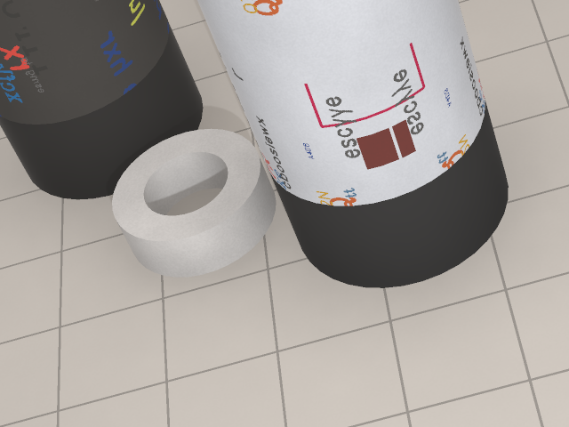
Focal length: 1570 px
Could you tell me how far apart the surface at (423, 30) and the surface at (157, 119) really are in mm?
~156 mm

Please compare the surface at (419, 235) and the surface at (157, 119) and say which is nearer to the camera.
the surface at (419, 235)

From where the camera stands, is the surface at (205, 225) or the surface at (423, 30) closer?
the surface at (423, 30)

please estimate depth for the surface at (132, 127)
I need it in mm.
~585 mm

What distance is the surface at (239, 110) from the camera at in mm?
~614 mm

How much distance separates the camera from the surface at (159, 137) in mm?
~595 mm

